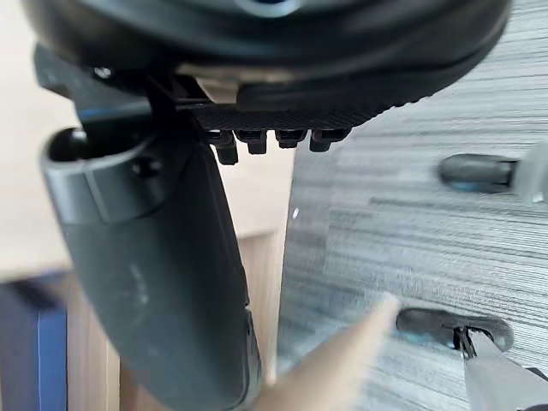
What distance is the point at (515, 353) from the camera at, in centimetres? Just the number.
47.7
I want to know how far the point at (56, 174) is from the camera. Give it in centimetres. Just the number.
4.5
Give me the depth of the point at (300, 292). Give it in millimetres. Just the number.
706
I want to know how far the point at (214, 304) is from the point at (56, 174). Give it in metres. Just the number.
0.043
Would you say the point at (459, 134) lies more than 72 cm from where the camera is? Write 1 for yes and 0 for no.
0
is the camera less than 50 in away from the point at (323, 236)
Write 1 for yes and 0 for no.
1
